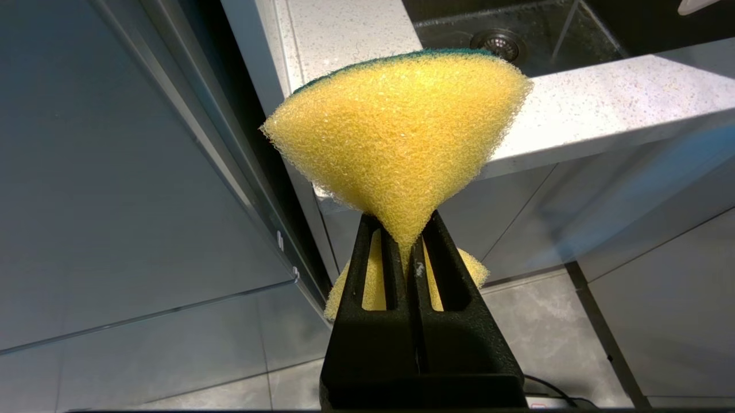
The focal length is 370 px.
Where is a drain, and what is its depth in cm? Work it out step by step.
Location: (496, 41)
Endpoints: (475, 33), (525, 52)
Apparent span = √((525 - 475)² + (52 - 33)²) = 53 px
True span ≈ 11.3 cm
Depth = focal length · true span / apparent span = 370 · 11.3 / 53 = 78.9 cm
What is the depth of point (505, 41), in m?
0.790
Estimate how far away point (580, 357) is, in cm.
102.6
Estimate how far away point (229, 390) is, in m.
1.030
